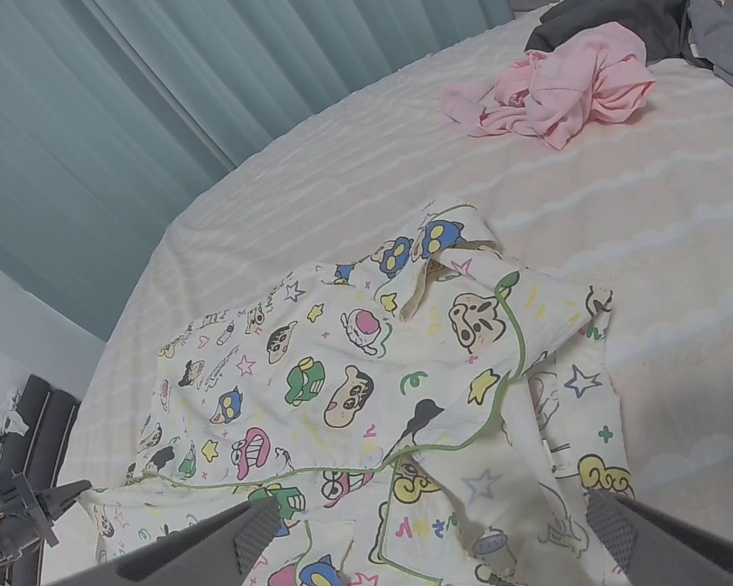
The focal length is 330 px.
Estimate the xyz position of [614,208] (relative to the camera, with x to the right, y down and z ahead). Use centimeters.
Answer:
(20.3, -7.7, 22.6)

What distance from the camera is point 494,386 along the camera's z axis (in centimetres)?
16.4

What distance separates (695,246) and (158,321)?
0.853 metres

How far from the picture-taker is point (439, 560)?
0.433 feet

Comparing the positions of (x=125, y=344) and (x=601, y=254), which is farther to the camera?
(x=125, y=344)

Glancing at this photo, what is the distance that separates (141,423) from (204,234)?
0.541m

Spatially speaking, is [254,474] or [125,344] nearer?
[254,474]

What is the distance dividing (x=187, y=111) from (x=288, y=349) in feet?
4.470

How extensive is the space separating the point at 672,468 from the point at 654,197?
0.219m

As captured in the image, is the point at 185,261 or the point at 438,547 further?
the point at 185,261

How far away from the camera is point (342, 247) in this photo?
40.9cm

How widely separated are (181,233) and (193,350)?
2.458ft

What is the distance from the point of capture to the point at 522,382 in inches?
6.37

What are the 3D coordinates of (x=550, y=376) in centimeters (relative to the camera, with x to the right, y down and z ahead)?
(11.3, 5.1, 18.0)

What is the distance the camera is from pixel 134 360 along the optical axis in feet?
2.068

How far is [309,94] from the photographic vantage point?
4.060ft

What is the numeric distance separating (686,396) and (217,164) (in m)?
1.632

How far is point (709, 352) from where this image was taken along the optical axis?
12.7 cm

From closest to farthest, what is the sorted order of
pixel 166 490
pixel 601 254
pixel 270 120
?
pixel 601 254 < pixel 166 490 < pixel 270 120

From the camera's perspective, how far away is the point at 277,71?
1.168m

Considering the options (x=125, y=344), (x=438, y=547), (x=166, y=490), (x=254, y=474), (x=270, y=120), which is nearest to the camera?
(x=438, y=547)

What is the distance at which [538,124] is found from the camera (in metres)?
0.323

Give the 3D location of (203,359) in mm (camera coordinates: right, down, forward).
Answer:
(-230, 88, 440)
